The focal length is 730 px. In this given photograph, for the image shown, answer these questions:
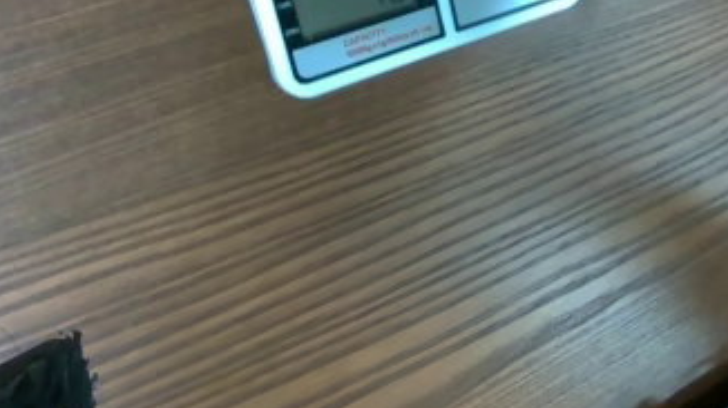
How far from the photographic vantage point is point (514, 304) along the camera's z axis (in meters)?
0.361

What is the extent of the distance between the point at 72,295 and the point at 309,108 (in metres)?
0.113

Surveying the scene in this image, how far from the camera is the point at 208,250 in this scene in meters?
0.301

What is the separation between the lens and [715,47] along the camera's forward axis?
0.376 meters

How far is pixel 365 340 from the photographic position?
335 mm

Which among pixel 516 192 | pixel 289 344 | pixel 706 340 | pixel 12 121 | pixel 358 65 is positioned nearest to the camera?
pixel 12 121

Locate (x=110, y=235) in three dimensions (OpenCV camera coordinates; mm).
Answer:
(-94, 11, 286)

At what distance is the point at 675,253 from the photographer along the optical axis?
394 mm

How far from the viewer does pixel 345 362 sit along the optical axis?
1.094 ft

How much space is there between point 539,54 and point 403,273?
12.2 centimetres

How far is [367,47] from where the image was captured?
0.288 metres

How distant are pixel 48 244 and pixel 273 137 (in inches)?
3.56

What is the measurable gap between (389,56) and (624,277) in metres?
0.187

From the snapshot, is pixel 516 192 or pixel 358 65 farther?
pixel 516 192

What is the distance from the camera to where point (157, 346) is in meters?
0.302

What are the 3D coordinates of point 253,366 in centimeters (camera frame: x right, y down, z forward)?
(-4.5, 6.7, 31.8)

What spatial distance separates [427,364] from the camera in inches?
13.77

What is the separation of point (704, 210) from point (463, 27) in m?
0.196

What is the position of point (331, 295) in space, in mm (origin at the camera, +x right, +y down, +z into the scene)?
(-13, 39, 324)

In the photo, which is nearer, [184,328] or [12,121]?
[12,121]

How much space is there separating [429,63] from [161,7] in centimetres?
11.3

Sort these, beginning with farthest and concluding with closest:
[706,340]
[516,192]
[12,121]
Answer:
[706,340], [516,192], [12,121]

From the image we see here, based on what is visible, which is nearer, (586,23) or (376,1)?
(376,1)
